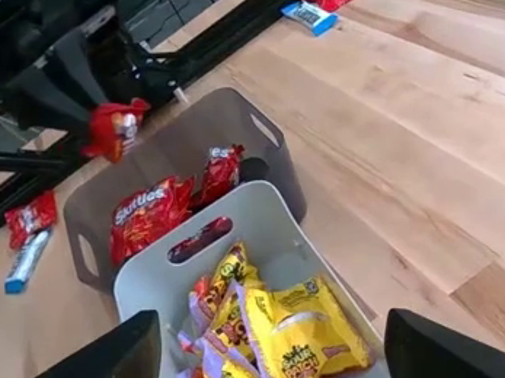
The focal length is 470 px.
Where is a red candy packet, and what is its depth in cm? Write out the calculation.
Position in the image: (29, 218)
Endpoints: (10, 231), (55, 208)
Size in the image = √((55 - 10)² + (231 - 208)²) = 51 px
Real size ≈ 6.8 cm
Depth = focal length · real size / size in the image = 470 · 6.8 / 51 = 62.7 cm
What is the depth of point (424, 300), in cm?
32.1
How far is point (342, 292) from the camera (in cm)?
29.8
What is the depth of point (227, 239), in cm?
36.9
